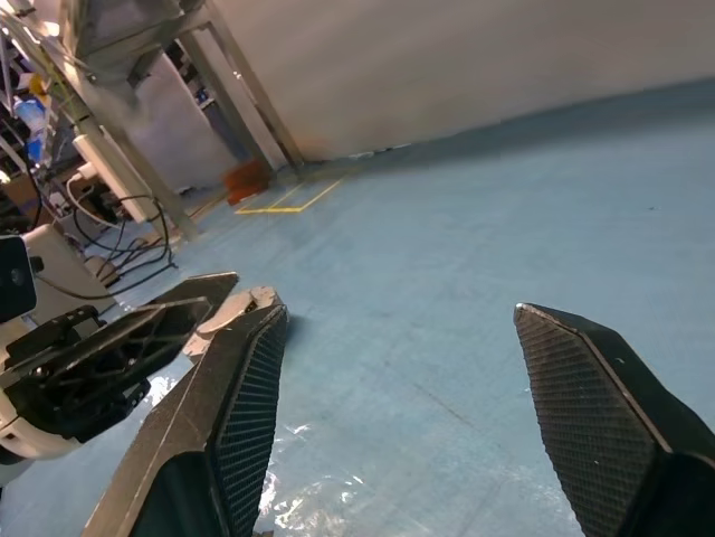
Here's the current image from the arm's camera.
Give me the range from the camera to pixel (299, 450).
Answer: ~27.6 cm
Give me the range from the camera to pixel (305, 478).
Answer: ~25.6 cm
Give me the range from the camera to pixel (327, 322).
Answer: ~39.0 cm
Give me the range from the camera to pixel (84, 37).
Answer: ~71.4 cm
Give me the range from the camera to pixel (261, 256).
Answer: ~63.2 cm
